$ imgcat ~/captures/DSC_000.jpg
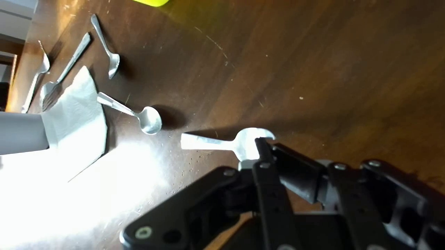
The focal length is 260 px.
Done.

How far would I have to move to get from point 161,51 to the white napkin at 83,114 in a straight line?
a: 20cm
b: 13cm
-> a
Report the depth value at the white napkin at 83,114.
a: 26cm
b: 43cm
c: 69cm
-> b
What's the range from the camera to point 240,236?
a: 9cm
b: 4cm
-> a
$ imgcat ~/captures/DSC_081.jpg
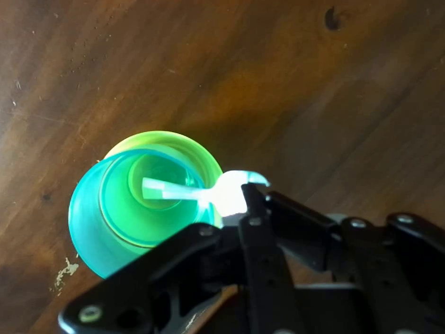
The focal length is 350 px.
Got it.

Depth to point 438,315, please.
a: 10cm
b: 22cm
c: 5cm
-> a
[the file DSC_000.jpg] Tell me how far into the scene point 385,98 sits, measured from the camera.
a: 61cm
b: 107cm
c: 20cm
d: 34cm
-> c
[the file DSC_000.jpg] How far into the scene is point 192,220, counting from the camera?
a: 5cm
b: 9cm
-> b
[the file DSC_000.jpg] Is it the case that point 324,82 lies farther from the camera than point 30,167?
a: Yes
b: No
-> b
